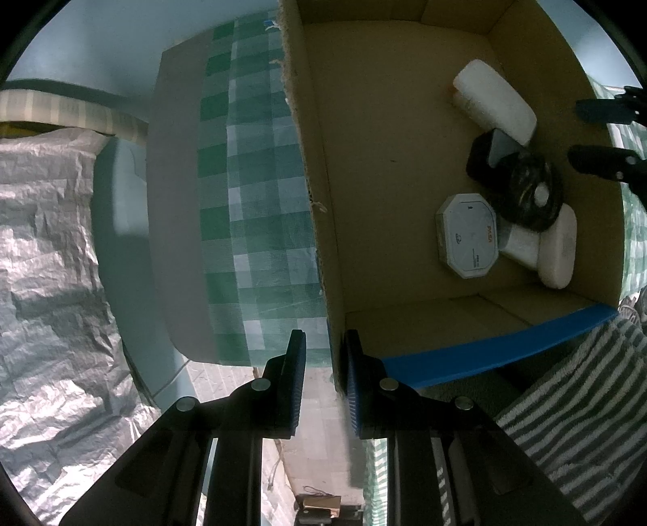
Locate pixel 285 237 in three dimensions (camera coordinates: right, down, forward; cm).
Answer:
(-3.0, -3.0, 20.9)

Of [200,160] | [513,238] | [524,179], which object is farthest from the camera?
[200,160]

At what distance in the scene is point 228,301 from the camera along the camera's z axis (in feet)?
0.736

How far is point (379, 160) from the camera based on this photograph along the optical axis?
0.620ft

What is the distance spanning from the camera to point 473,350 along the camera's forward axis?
0.379 feet

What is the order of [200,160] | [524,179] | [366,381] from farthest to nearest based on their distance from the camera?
[200,160] > [524,179] > [366,381]

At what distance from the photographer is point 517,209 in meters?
0.148

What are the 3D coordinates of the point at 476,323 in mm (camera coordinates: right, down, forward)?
(111, 36, 148)

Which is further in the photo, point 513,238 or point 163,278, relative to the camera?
point 163,278

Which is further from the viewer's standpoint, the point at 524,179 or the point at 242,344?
the point at 242,344

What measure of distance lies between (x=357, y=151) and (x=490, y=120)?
5.26 inches

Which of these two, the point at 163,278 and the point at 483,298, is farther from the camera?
the point at 163,278

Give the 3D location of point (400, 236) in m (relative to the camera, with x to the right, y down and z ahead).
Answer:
(0.066, -0.030, 0.199)

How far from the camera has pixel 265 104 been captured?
0.617ft

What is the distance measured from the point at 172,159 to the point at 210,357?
8.41 inches

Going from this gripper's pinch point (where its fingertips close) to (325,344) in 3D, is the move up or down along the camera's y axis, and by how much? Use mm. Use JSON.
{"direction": "down", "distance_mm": 32}

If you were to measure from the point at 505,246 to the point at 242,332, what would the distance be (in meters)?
0.256

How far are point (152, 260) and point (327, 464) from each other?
4.570 ft

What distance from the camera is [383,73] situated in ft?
0.564

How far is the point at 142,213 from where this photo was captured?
1.358 feet

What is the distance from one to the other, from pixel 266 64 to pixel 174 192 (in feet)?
0.524

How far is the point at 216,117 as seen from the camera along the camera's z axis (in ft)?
0.633

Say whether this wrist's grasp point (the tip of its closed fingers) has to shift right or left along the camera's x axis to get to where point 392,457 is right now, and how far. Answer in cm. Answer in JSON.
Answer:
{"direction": "right", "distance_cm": 2.0}

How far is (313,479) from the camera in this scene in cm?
110.7

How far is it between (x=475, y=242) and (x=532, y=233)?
6.3 cm

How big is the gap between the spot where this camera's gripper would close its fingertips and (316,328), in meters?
0.093

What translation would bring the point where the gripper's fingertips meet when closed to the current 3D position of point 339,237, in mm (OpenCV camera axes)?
(16, -63, 71)
